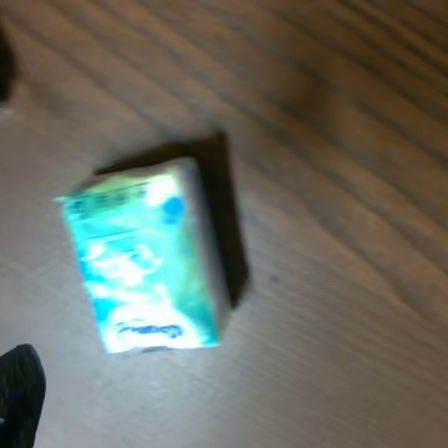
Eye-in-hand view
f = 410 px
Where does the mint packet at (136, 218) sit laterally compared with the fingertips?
I'd say 3.5 centimetres to the left.
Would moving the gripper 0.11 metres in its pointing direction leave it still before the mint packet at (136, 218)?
no
